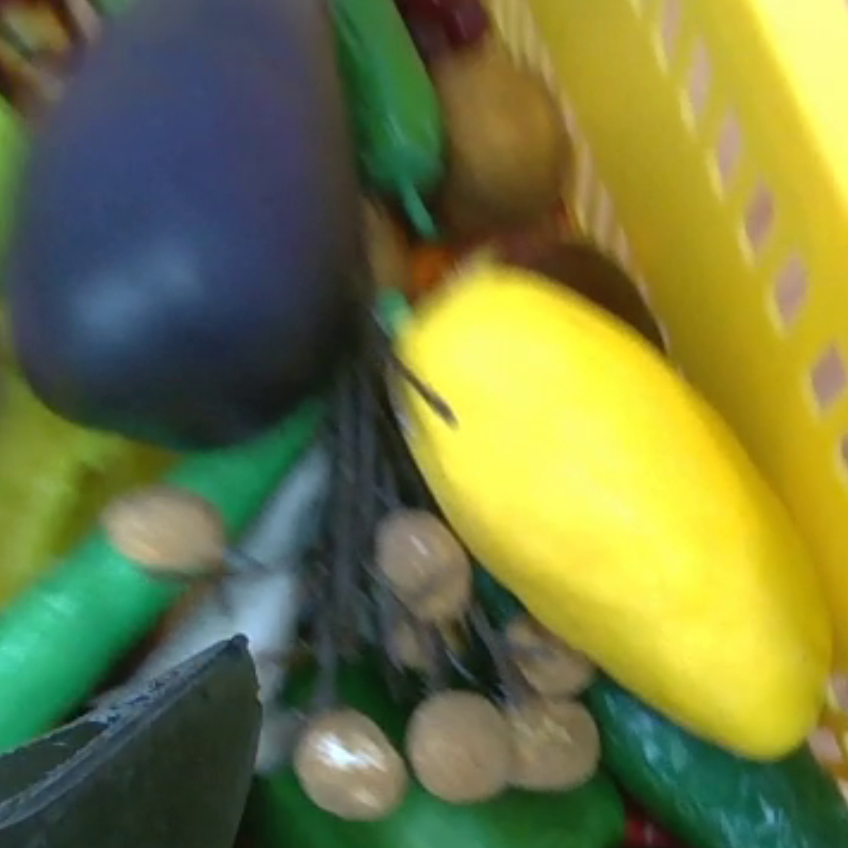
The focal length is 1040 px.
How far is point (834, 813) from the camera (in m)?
0.24
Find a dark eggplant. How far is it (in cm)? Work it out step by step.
Pixel: (185, 259)
Opposite edges: (15, 222), (357, 190)
Size in the image = sqrt((357 - 15)^2 + (222 - 190)^2) = 343 px
Actual size: about 7.0 cm
Distance = focal length * actual size / size in the image = 1040 * 7.0 / 343 = 21.2 cm
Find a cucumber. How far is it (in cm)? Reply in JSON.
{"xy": [760, 815], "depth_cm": 23.7}
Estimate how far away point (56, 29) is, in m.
0.29
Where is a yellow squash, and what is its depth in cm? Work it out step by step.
Pixel: (612, 509)
Opposite edges: (421, 309), (821, 710)
Size in the image = sqrt((821 - 421)^2 + (710 - 309)^2) = 566 px
Actual size: about 12.0 cm
Distance = focal length * actual size / size in the image = 1040 * 12.0 / 566 = 22.0 cm
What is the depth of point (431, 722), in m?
0.22
